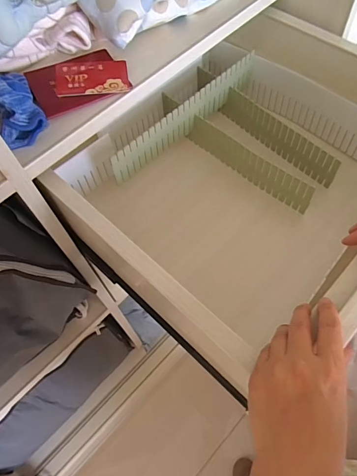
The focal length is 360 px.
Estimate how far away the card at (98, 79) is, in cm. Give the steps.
Edges: (54, 81), (128, 76)
Actual span ≈ 8.9 cm
Span in pixels = √((128 - 54)² + (81 - 76)²) = 74 px
Depth = focal length · actual span / span in pixels = 360 · 8.9 / 74 = 43.3 cm
